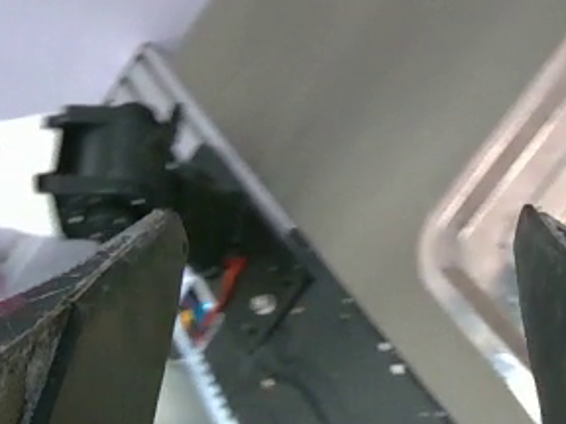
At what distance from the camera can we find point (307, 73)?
600mm

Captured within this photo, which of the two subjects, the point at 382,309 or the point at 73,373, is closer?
the point at 73,373

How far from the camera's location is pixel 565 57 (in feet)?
1.368

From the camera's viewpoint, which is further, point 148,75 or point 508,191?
point 148,75

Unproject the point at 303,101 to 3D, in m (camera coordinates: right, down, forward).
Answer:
(0.016, -0.086, 0.591)

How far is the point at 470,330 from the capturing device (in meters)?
0.404

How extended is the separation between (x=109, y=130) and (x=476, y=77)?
9.25 inches

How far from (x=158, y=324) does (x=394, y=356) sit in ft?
1.079

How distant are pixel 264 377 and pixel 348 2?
0.939 ft

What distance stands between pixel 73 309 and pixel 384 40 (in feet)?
1.559

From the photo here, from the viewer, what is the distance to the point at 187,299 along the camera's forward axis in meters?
0.607

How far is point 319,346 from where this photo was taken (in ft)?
1.606

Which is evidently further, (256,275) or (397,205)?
(256,275)

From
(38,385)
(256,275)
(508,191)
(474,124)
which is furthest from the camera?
(256,275)

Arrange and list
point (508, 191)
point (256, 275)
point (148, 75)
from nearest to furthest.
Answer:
point (508, 191) → point (256, 275) → point (148, 75)

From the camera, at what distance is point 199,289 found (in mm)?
598

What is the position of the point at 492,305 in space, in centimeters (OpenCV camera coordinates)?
(11.2, 5.0, 40.8)

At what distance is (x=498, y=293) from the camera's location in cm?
40.8

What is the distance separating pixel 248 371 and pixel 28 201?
178 mm

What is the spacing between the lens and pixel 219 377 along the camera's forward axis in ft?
1.800

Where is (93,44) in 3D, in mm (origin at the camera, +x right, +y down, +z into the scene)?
(-192, -172, 796)

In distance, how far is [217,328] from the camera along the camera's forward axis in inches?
22.38

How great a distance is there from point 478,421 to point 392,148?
0.608 ft
